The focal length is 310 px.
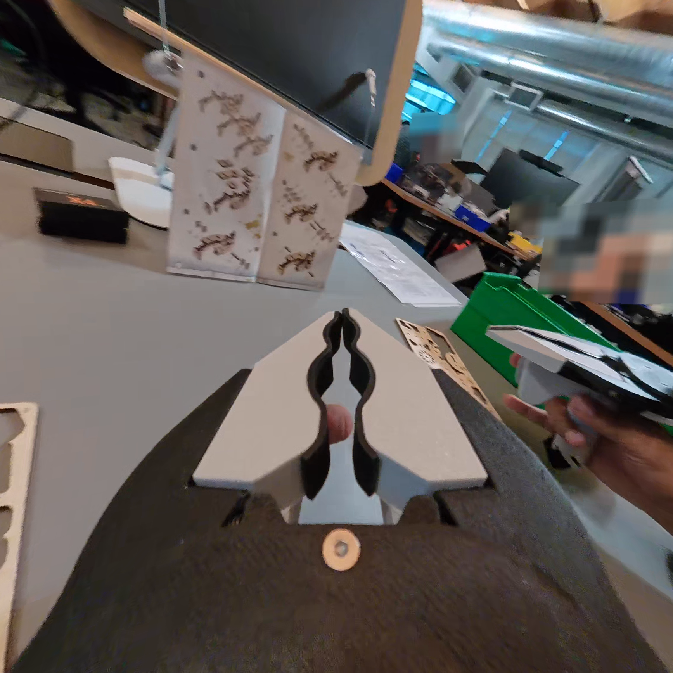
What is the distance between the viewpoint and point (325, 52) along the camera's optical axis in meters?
0.313

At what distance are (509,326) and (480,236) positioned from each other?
2913mm

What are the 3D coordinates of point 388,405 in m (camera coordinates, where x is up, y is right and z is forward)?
(-0.018, 0.014, 0.081)

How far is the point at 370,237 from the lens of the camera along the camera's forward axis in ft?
2.314

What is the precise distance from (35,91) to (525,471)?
3.280 metres

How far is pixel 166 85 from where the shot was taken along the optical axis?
10.11 inches

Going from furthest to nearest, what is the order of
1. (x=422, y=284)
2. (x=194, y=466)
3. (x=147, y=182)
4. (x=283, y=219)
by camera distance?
(x=422, y=284)
(x=147, y=182)
(x=283, y=219)
(x=194, y=466)

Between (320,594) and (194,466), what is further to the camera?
(194,466)

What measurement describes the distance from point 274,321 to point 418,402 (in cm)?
23.5

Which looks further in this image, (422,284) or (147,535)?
(422,284)

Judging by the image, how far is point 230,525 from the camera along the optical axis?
0.059 meters

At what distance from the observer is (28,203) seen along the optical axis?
268 millimetres

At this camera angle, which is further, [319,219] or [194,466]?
[319,219]

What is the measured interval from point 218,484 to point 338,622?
0.034m

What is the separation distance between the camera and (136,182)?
376mm

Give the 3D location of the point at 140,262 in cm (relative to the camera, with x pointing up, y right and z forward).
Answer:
(6.5, -16.8, 27.7)

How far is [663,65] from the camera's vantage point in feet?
10.475

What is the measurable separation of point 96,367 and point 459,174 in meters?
2.859

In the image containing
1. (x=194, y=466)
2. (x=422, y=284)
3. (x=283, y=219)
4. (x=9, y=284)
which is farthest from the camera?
(x=422, y=284)

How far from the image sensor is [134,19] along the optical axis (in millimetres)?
223

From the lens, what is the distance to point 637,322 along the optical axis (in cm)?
132.2

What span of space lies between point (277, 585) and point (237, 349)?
217 mm

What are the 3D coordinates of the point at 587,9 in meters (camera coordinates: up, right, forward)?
(4.223, 3.252, 3.923)
